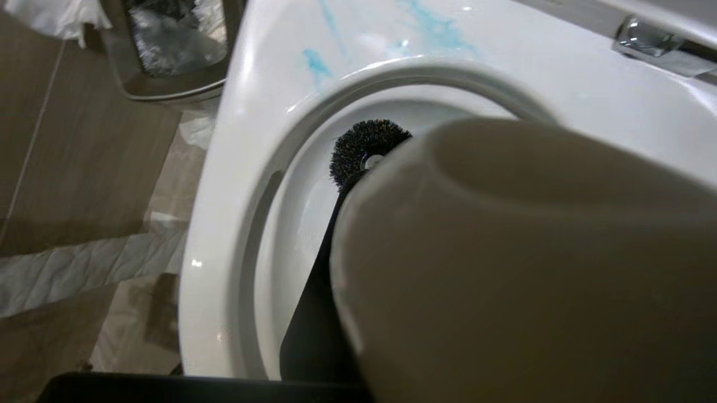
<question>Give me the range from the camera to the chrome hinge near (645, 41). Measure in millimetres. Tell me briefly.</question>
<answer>Estimated at 212 millimeters.</answer>
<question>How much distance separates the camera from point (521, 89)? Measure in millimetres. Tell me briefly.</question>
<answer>Maybe 248 millimeters.</answer>
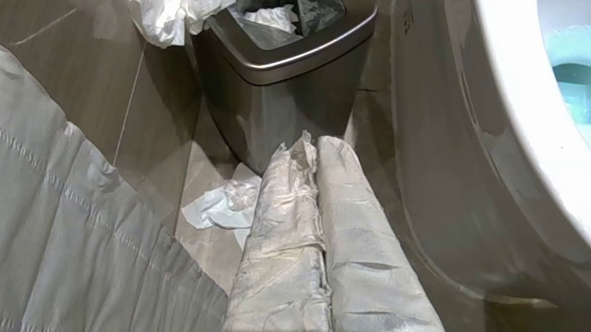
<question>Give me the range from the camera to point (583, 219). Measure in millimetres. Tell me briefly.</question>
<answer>Estimated at 325 millimeters.</answer>
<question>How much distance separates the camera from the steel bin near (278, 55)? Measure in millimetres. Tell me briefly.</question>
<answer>Maybe 534 millimeters.</answer>
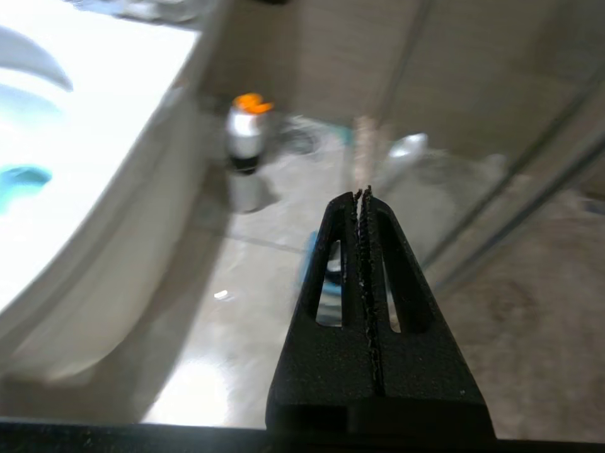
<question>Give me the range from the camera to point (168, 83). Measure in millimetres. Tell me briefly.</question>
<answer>Estimated at 412 millimeters.</answer>
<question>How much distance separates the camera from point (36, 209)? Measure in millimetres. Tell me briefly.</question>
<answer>Maybe 329 millimeters.</answer>
